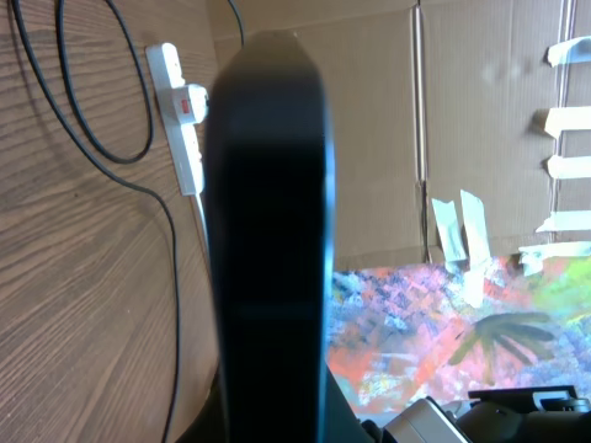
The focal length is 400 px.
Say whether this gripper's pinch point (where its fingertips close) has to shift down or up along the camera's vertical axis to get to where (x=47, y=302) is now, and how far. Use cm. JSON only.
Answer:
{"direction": "down", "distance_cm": 2.5}

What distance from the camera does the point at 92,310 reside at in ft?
1.110

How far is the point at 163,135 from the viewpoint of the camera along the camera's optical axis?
0.531 meters

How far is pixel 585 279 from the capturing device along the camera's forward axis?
1.039 m

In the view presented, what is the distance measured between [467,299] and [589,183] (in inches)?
15.69

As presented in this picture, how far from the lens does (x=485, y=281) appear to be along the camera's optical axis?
1.058 meters

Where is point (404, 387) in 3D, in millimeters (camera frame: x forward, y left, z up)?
(1183, -320, -488)

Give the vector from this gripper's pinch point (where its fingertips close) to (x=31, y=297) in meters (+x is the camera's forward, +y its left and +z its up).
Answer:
(0.176, 0.180, -0.019)

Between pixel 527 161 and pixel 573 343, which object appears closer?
pixel 527 161

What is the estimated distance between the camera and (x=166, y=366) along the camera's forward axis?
46.6cm

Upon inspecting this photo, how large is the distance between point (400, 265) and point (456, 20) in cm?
58.0

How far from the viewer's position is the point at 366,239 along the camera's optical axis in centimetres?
103.1

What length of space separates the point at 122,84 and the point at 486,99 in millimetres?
785

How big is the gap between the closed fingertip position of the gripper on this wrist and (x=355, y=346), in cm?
111.8

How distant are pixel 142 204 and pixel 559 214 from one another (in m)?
0.976

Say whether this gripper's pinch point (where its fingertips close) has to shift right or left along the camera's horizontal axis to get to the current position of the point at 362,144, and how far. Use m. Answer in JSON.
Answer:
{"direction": "right", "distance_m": 0.160}

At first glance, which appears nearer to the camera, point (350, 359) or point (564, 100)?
point (564, 100)

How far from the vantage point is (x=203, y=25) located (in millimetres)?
810

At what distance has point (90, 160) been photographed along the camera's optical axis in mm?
353

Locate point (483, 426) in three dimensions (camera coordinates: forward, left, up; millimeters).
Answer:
(254, -119, -130)

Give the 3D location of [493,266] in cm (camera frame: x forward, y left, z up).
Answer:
(104.4, -51.0, -11.6)

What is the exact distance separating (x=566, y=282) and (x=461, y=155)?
1.485 ft

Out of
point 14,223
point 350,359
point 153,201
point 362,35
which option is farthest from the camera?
point 350,359

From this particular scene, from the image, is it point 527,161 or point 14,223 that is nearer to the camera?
point 14,223

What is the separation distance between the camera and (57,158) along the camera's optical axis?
1.030ft

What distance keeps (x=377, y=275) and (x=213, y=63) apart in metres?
0.658

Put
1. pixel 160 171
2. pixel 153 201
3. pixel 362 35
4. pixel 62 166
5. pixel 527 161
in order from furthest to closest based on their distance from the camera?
pixel 527 161
pixel 362 35
pixel 160 171
pixel 153 201
pixel 62 166
